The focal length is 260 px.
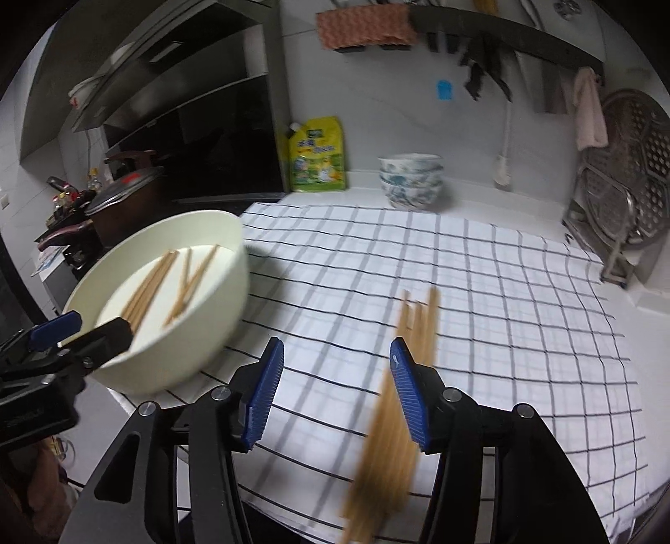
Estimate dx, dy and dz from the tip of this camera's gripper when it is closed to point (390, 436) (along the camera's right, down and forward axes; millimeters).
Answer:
(41, 80, 43)

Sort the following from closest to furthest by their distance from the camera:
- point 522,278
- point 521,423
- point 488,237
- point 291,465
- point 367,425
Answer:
point 521,423
point 291,465
point 367,425
point 522,278
point 488,237

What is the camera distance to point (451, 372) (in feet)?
0.702

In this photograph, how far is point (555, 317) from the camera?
237 mm

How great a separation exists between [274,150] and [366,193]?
23.1cm

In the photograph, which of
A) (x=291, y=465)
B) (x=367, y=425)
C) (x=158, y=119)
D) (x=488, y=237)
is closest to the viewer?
(x=291, y=465)

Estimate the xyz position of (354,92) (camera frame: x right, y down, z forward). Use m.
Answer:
(0.038, -0.418, 0.441)

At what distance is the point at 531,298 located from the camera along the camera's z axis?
26.7 centimetres

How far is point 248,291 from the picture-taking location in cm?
29.9

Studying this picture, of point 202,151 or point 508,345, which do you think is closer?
point 508,345

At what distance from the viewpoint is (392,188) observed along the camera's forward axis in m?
0.428

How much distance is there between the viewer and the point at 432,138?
455 mm

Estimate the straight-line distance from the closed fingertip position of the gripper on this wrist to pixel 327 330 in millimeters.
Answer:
137

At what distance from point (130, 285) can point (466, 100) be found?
2.316ft

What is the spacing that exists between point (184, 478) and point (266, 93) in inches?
24.81

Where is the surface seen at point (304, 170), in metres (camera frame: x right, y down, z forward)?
(-0.075, -0.272, 0.562)

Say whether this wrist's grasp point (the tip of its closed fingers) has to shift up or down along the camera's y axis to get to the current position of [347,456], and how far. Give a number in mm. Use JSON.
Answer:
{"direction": "down", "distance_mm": 94}

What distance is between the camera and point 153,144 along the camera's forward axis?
0.573 m

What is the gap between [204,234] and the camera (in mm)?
368

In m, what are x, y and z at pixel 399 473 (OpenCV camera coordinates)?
(0.046, 0.138, 0.149)

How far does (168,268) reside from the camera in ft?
1.105

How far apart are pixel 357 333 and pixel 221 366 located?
5.71 inches

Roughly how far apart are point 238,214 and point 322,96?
33.5 centimetres

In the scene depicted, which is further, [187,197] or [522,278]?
[187,197]

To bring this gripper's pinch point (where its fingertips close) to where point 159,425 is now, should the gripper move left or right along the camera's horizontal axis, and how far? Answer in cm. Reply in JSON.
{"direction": "left", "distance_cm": 5.6}

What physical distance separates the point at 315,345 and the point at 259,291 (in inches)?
4.57

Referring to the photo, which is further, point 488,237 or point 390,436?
point 488,237
